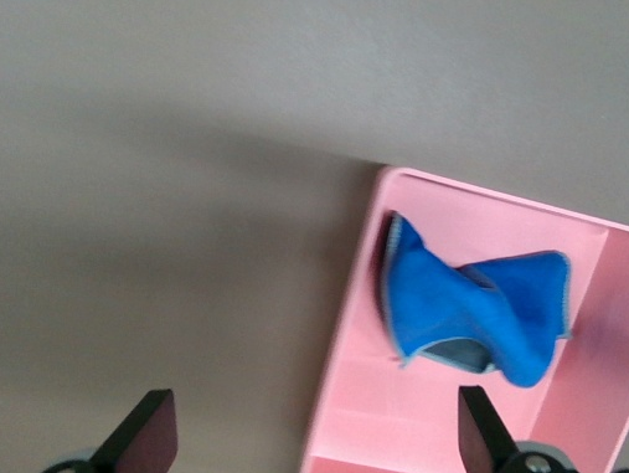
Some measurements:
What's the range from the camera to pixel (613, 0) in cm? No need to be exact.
Approximately 37 cm

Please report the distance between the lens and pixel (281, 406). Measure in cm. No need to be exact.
Approximately 47 cm

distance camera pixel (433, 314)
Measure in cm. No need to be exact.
Approximately 37 cm

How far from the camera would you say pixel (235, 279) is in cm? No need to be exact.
Approximately 44 cm

